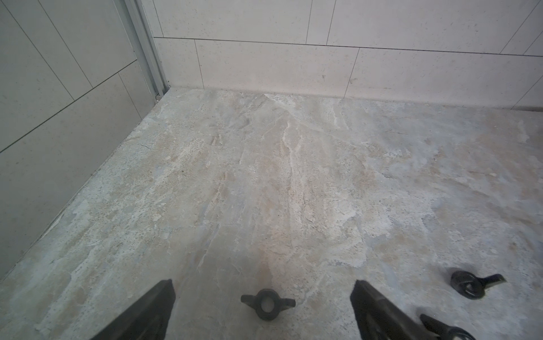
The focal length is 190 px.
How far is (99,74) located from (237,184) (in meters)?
0.27

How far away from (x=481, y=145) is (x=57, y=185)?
576mm

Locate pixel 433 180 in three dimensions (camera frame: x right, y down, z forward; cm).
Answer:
(21.6, 0.1, 24.0)

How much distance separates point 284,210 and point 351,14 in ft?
1.09

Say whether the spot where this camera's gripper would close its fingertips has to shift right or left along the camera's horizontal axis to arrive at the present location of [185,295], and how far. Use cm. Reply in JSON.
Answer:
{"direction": "left", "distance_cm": 6.3}

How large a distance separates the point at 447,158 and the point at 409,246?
0.17m

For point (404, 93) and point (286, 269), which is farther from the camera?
point (404, 93)

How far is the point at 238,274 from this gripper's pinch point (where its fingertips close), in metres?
0.08

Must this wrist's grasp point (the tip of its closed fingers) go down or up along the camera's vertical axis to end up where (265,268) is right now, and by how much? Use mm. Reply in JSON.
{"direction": "down", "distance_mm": 24}

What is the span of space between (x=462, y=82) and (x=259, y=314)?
521mm

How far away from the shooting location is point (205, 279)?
16.5 centimetres

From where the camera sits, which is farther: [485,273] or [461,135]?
[461,135]

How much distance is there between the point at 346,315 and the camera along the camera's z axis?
149 millimetres

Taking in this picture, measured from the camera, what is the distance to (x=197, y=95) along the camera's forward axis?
14.70 inches

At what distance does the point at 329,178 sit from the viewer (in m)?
0.24

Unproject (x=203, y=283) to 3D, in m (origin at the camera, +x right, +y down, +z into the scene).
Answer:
(-0.051, 0.083, 0.163)

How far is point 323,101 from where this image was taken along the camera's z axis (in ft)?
1.20

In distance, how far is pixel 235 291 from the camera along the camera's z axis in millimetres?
159

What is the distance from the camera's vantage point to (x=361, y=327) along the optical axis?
0.08 meters

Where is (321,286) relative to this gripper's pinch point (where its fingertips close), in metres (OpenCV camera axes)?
(0.050, 0.034, 0.068)

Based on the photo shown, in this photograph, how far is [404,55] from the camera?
0.34m

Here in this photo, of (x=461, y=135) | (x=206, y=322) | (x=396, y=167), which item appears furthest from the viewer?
(x=461, y=135)

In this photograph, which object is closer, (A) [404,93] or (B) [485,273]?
(B) [485,273]

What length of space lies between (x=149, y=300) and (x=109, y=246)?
0.15 metres

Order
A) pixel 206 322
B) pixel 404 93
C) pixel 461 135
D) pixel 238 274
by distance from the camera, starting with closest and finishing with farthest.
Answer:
pixel 206 322 → pixel 238 274 → pixel 461 135 → pixel 404 93

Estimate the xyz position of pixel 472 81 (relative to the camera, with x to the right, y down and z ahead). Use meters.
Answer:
(0.400, -0.176, 0.363)

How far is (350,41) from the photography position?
33.9cm
